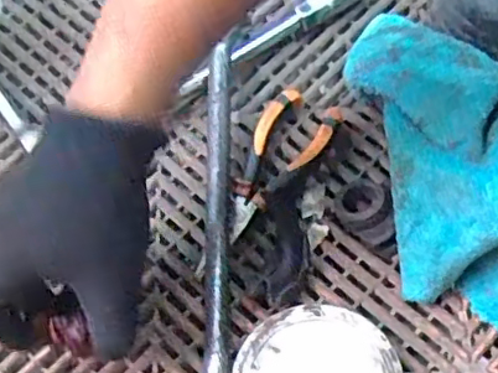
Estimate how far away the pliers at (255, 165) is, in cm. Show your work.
Edges: (304, 103), (229, 241)
True size across the view ≈ 11.0 cm
Apparent size = √((304 − 229)² + (241 − 103)²) = 157 px
Focal length ≈ 700 px
Distance = focal length × true size / apparent size = 700 × 11.0 / 157 = 49.0 cm
